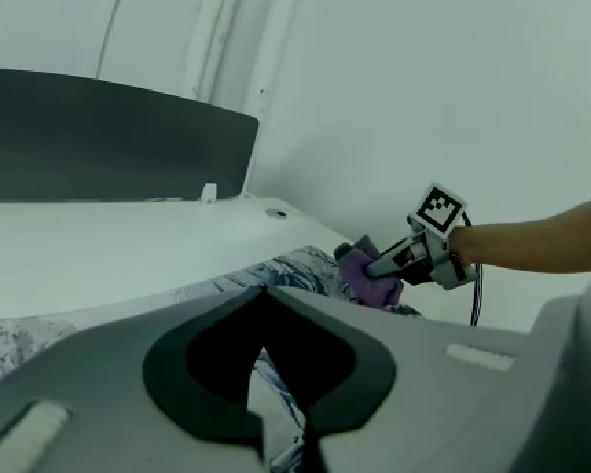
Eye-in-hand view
Camera distance of the cloth at [359, 275]?
A: 78.3 centimeters
B: 37.7 centimeters
C: 162.8 centimeters

B

how far is the dark panel at [80, 138] from the cloth at [359, 275] in real life
A: 56.5 centimeters
B: 32.3 centimeters

A

What depth would a depth sensor at the camera report for the dark panel at [80, 138]?
A: 22.1 centimeters
B: 5.3 centimeters
C: 8.5 centimeters
D: 13.7 centimeters

A

